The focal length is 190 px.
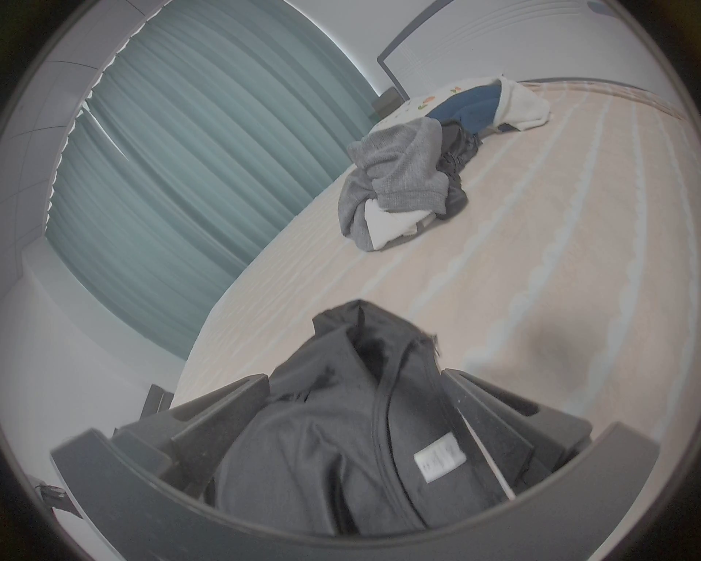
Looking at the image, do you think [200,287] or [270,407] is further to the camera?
[200,287]

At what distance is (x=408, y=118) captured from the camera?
55.1cm

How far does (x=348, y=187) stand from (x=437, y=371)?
31.6cm

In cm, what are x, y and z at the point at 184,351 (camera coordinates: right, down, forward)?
(-197.3, 83.7, 172.7)

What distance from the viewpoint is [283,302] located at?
0.390 meters

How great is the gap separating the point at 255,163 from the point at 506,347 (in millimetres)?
1547

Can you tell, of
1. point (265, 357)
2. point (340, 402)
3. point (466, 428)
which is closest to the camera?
point (466, 428)

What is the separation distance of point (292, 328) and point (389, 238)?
0.677 ft

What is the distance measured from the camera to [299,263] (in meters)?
0.480

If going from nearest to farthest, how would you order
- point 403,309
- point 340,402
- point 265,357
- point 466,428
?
point 466,428 → point 340,402 → point 403,309 → point 265,357

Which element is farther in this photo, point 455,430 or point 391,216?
point 391,216

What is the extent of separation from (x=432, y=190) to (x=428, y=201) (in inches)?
0.59

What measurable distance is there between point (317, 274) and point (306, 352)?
211 millimetres

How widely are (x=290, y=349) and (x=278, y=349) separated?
0.037 metres

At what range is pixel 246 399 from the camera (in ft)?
0.229

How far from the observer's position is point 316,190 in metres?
1.328

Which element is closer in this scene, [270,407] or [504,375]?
[504,375]

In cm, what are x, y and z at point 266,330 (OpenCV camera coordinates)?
(-17.0, 10.1, 36.1)

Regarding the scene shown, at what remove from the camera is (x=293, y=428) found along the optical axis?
0.545 ft

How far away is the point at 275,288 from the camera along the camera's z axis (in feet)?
1.574

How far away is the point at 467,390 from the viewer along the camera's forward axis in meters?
0.064

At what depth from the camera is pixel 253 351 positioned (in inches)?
13.45

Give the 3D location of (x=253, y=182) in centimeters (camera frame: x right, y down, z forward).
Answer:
(-69.6, -70.7, 117.9)
